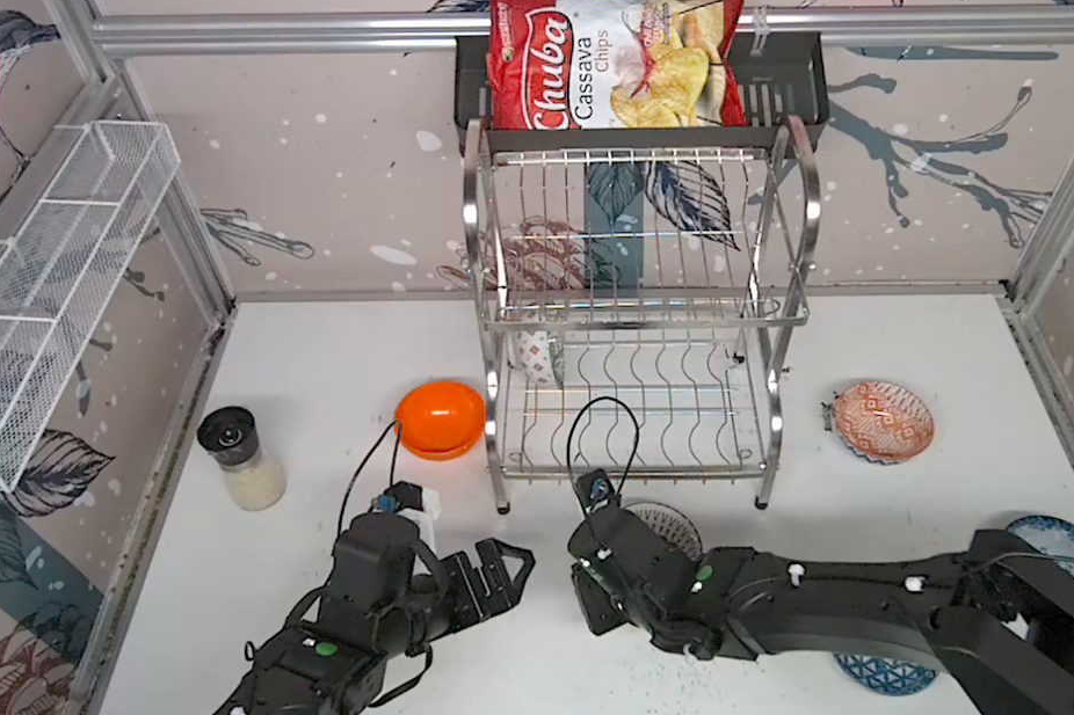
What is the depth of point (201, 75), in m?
1.031
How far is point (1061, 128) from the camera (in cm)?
109.1
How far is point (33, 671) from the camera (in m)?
0.865
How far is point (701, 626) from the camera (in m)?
0.657
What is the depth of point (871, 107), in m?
1.071
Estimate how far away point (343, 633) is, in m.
0.664
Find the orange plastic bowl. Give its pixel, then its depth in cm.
(440, 420), 105.7 cm
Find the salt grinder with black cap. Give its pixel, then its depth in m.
(231, 439), 0.942 m
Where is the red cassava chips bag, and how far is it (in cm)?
(559, 59), 90.5 cm
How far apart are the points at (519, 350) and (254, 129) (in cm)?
45.7
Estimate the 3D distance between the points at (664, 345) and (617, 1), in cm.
43.0
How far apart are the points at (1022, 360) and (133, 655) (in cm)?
117.9
